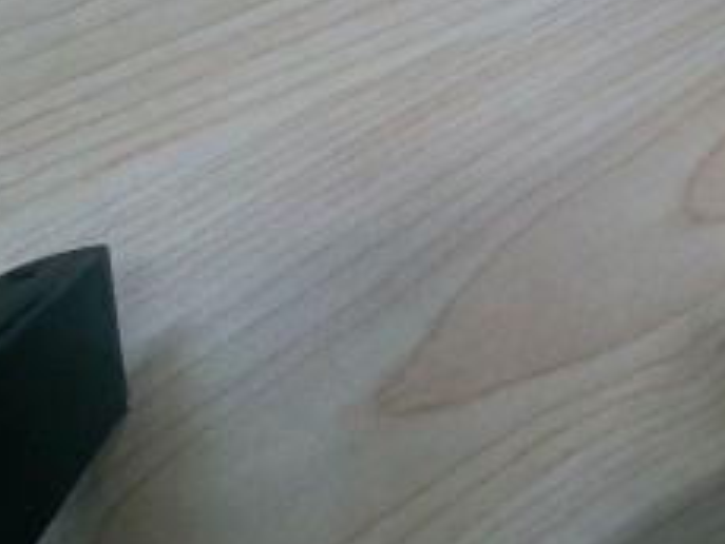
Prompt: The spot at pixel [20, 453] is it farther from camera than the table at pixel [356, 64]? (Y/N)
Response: N

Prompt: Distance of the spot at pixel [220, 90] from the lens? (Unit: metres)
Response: Around 0.119 metres.

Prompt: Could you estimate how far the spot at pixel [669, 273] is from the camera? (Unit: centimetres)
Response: Roughly 10.2 centimetres from the viewpoint.

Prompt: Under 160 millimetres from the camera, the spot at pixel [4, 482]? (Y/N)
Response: Y

